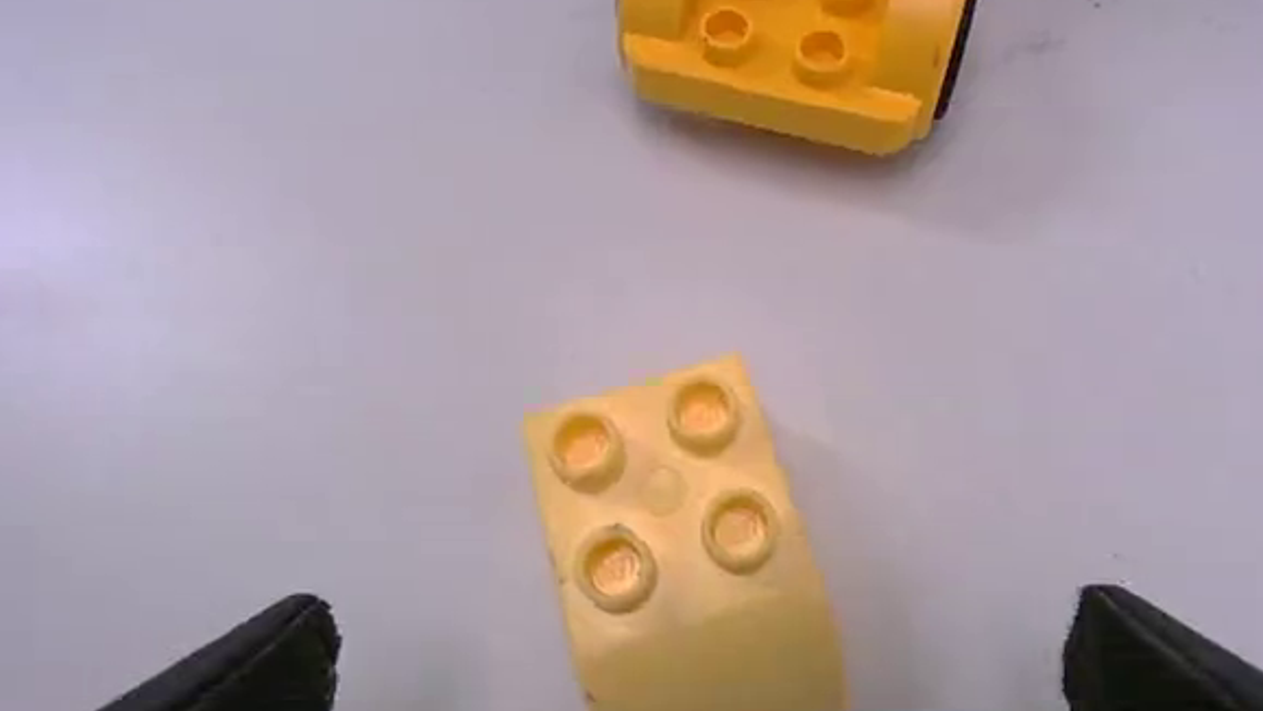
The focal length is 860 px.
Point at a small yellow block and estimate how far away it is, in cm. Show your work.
Location: (690, 587)
Edges: (564, 605), (803, 529)
Apparent size = √((803 - 564)² + (605 - 529)²) = 251 px
Real size ≈ 3.1 cm
Depth = focal length × real size / apparent size = 860 × 3.1 / 251 = 10.6 cm
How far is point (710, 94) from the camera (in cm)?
14.4
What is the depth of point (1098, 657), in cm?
8.8
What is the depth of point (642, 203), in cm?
15.4
